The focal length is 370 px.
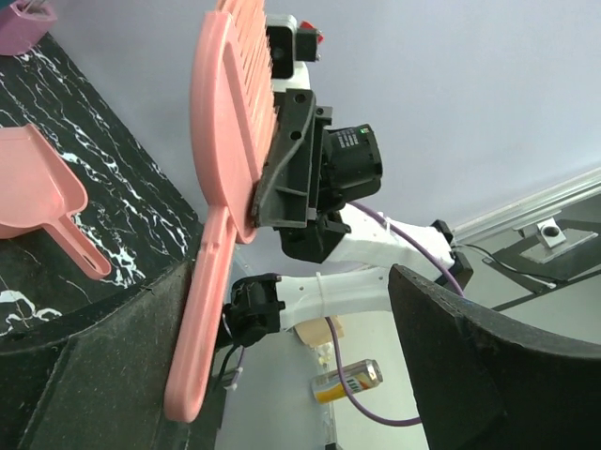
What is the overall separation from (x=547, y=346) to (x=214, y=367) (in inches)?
22.74

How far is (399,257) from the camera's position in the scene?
47.2 centimetres

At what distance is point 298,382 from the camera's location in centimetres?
85.0

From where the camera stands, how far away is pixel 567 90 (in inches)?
25.92

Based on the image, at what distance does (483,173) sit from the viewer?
74.4 centimetres

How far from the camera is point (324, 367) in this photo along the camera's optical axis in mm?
1043

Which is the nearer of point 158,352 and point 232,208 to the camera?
point 158,352

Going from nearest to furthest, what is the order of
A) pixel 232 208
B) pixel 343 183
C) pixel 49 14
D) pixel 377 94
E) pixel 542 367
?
pixel 542 367 → pixel 232 208 → pixel 343 183 → pixel 49 14 → pixel 377 94

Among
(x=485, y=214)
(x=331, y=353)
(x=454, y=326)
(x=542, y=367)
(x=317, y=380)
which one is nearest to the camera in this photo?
(x=542, y=367)

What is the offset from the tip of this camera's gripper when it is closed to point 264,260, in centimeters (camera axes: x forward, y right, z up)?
(72.2, -6.7, -5.8)

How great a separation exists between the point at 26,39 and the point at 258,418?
26.12 inches

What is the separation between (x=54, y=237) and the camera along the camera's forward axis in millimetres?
379

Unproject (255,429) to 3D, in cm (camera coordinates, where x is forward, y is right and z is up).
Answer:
(61.1, -6.3, -33.8)

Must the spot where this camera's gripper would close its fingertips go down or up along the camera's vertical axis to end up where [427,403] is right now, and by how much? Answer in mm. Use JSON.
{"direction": "down", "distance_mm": 33}

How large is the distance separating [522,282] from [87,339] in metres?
0.872

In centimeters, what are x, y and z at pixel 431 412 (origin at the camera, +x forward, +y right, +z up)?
(10.4, 3.9, -5.2)

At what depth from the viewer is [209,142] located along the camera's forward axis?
0.428 feet

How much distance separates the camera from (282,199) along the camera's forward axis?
24.2 cm

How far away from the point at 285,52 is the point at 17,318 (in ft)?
1.114

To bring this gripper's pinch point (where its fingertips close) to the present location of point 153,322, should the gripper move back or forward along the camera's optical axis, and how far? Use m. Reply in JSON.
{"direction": "back", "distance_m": 0.039}

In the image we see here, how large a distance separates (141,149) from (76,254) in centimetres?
33.5

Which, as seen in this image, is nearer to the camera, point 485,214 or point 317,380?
point 485,214

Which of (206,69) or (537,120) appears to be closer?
(206,69)

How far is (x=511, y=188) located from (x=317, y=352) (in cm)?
65.1

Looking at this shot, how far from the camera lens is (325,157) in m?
0.344

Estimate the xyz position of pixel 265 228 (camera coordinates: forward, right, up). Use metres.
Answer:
(0.825, -0.063, 0.000)

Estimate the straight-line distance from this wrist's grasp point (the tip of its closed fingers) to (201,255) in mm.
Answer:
35
